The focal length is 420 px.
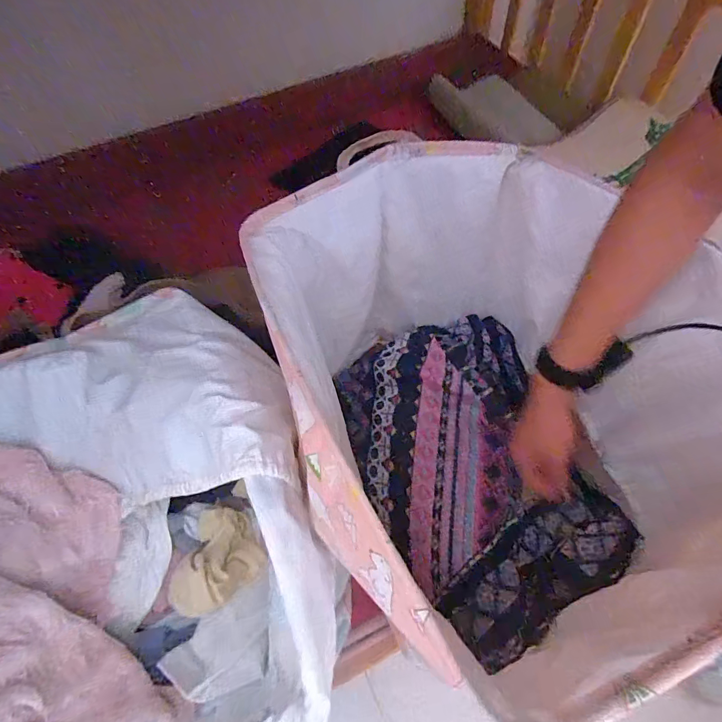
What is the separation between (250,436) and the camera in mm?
429

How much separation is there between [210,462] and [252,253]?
240mm

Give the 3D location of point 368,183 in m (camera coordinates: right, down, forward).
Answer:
(0.009, -0.217, 0.509)

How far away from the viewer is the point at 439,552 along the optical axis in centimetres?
52.7

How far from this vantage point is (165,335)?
505 millimetres

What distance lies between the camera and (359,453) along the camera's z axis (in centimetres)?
61.2

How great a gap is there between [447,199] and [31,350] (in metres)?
0.59

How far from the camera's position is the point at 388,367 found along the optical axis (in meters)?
0.64

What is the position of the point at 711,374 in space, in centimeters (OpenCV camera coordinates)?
(36.0, 1.4, 42.7)

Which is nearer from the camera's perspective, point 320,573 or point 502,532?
point 320,573

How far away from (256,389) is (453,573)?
0.33 m

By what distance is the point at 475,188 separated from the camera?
22.23 inches

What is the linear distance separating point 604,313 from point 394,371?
0.29 meters

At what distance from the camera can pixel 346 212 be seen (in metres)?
0.52

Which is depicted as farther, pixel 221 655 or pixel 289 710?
pixel 221 655

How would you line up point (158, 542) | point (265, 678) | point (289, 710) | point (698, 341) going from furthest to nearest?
point (158, 542)
point (265, 678)
point (698, 341)
point (289, 710)

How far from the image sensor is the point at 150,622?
57.1cm

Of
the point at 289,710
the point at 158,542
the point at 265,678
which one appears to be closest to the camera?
the point at 289,710

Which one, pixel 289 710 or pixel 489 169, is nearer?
pixel 289 710

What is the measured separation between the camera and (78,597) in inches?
20.64

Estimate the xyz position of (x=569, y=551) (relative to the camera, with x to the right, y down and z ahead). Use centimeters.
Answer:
(26.0, 23.8, 51.9)

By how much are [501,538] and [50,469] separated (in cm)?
59.2

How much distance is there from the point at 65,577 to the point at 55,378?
0.25 metres
